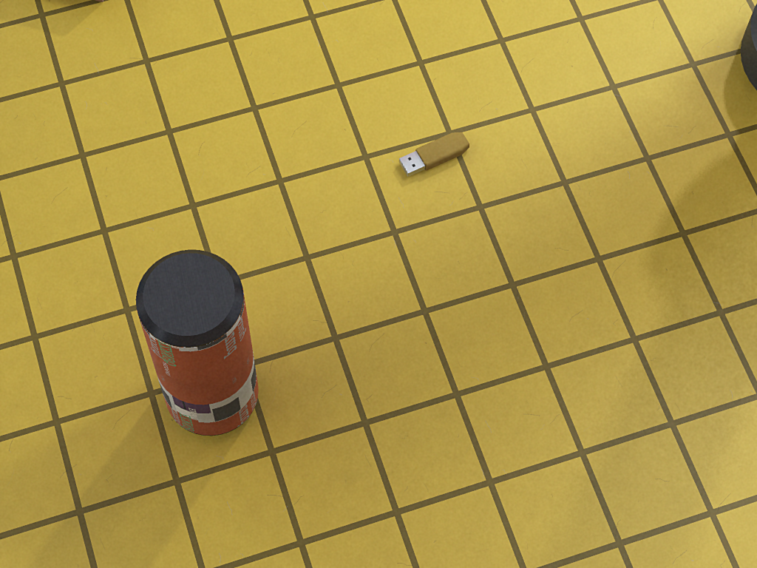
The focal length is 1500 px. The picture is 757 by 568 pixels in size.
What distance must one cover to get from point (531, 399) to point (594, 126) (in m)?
0.19

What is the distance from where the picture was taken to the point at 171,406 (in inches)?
32.33

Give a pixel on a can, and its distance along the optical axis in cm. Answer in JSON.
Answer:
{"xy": [199, 340], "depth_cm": 72.6}

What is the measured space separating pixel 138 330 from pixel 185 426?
0.07m

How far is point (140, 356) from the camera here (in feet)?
2.84

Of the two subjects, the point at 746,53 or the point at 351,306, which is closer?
the point at 351,306

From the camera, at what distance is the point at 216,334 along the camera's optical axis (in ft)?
2.39

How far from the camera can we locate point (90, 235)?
89.8 centimetres

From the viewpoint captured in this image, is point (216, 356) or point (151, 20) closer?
point (216, 356)

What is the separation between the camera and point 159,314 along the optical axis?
2.392 feet

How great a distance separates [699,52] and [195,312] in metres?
0.41

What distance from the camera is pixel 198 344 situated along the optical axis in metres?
0.73

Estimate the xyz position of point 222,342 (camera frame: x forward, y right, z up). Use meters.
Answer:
(0.736, -0.077, -0.029)

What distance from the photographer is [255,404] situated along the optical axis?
846 mm

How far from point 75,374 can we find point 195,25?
9.82 inches

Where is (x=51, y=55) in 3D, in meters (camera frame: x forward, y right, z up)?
(0.954, -0.209, 0.146)

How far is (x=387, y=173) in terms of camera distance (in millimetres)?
920

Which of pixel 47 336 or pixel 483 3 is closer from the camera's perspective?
pixel 47 336
